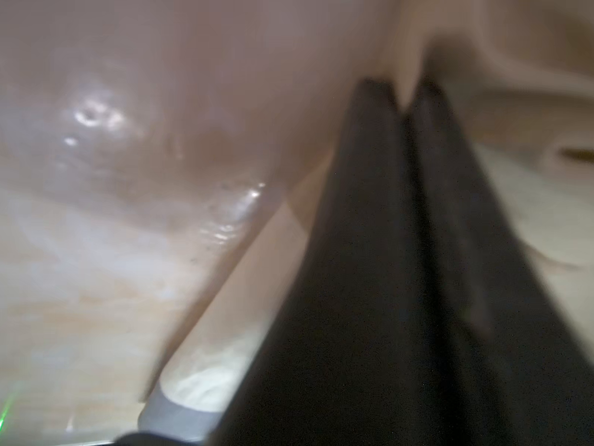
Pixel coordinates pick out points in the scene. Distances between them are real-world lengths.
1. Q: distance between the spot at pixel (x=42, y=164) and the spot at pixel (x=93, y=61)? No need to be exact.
36 mm
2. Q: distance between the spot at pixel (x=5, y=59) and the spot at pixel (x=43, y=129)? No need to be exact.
17 mm
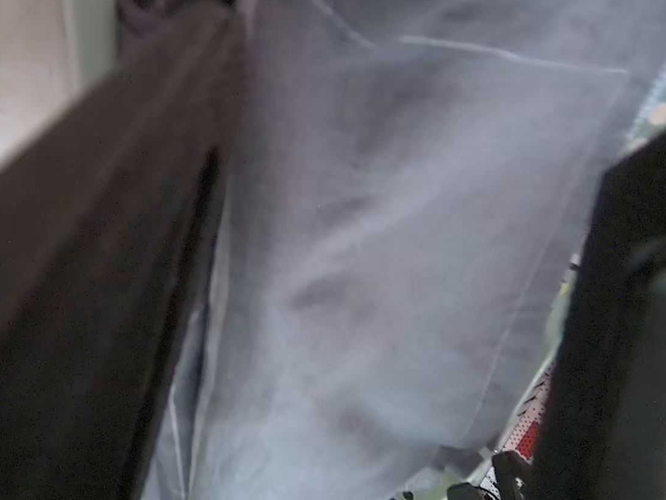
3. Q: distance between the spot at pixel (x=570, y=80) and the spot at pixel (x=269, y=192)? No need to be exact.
97 mm
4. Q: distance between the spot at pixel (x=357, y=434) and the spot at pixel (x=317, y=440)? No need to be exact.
22 mm
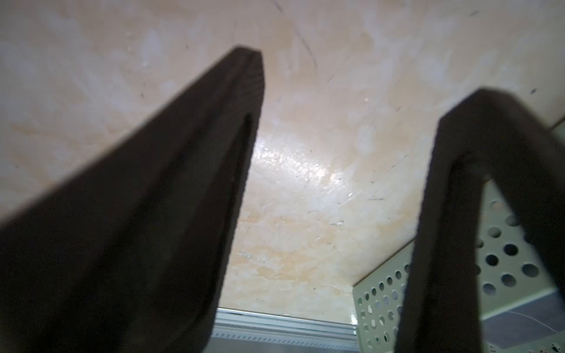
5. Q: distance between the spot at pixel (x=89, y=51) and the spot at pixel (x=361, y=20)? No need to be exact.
212 mm
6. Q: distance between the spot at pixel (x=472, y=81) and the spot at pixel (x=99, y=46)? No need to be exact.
316 mm
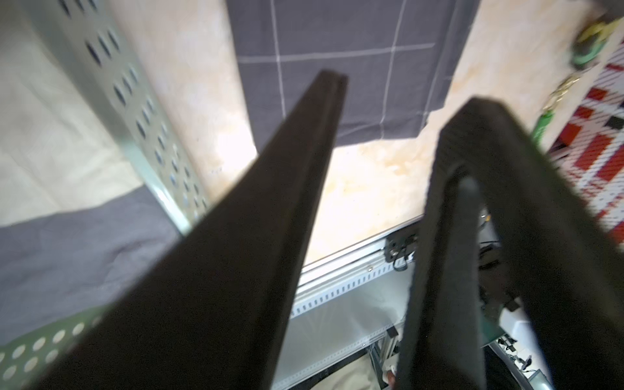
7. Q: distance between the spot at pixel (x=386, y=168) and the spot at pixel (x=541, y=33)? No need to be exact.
248 mm
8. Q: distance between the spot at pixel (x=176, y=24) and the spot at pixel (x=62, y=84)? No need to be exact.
85 mm
